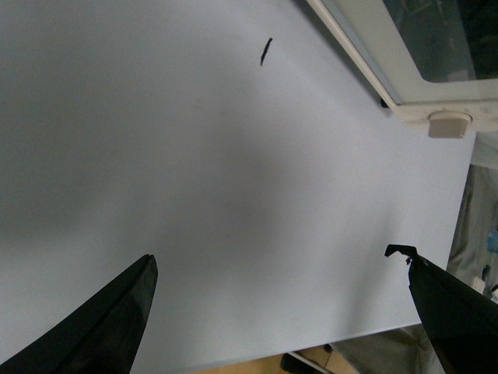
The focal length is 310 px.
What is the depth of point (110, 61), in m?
0.143
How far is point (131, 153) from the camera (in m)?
0.155
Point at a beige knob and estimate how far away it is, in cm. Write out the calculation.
Location: (449, 123)
Edges: (450, 111), (450, 138)
Size in pixels = 138 − 111 = 27 px
True size ≈ 2.4 cm
Depth = focal length × true size ÷ size in pixels = 310 × 2.4 ÷ 27 = 27.6 cm
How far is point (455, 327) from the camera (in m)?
0.079
